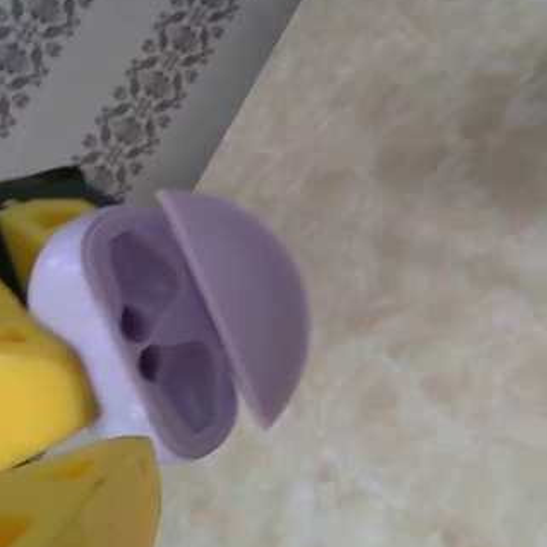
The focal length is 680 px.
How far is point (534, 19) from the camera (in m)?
0.45
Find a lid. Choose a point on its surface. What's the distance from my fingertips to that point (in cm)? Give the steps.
Where the fingertips would meet: at (359, 469), depth ≈ 9.3 cm
Lid: at (244, 294), depth ≈ 12.3 cm
Forward = object depth − fingertip depth = 12.3 − 9.3 = 3.0 cm
Right of the fingertips ≈ -2.1 cm
Down from the fingertips ≈ -2.1 cm
Distance = √(forward² + right² + down²) = √(3.0² + (-2.1)² + (-2.1)²) = 4.2 cm
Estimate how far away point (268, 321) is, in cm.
12.4
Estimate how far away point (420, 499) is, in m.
0.34
